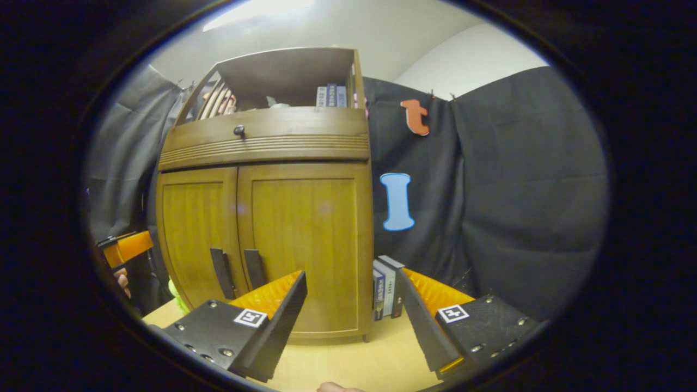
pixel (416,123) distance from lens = 101.4 centimeters
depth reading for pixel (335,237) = 35.2 centimeters
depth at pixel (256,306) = 8.0 centimeters
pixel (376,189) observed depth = 94.0 centimeters
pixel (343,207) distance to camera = 35.7 centimeters
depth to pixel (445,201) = 97.1 centimeters
